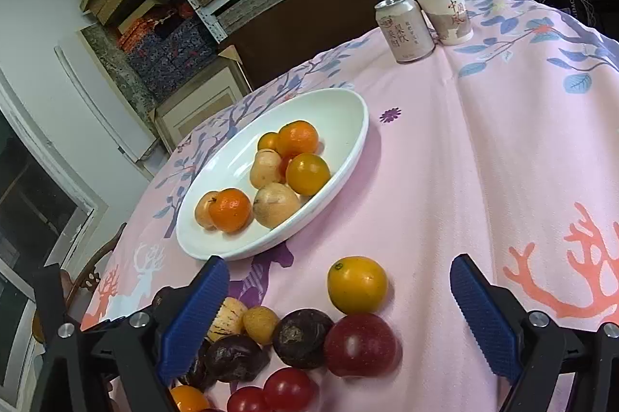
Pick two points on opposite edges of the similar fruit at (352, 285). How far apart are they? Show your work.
Actual size ≈ 3.5 cm
Endpoints: (327, 285), (387, 285)
Size in pixels = 387 - 327 = 60 px
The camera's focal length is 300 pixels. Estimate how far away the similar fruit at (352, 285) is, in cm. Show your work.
Distance = focal length · actual size / size in pixels = 300 · 3.5 / 60 = 17.5 cm
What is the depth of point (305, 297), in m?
0.204
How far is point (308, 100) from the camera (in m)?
0.388
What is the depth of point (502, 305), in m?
0.074
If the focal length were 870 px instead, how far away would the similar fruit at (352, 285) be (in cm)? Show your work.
Distance = focal length · actual size / size in pixels = 870 · 3.5 / 60 = 50.8 cm
